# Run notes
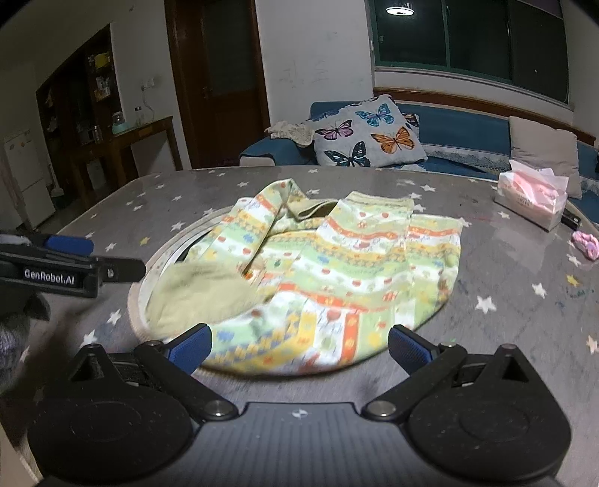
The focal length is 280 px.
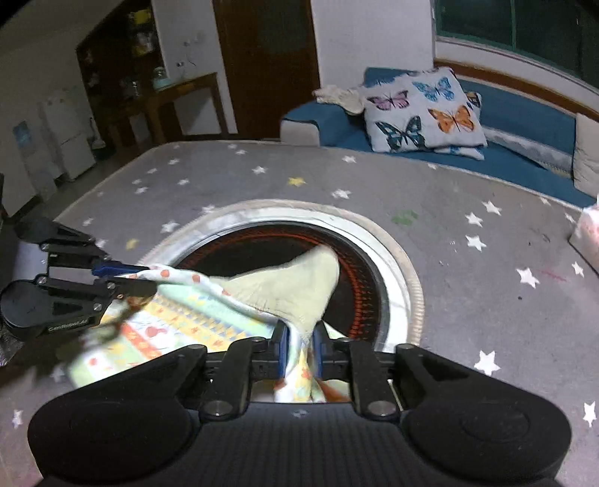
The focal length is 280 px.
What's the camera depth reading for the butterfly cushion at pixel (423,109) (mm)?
1107
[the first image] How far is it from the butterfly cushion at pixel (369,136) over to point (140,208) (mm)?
1248
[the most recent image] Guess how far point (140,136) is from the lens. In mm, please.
3548
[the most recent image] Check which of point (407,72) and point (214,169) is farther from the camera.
point (407,72)
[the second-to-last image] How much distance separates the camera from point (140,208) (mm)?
518
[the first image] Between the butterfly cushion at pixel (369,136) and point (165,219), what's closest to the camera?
point (165,219)
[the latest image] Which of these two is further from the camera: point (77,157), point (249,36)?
point (77,157)
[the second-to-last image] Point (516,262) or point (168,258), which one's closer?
point (516,262)
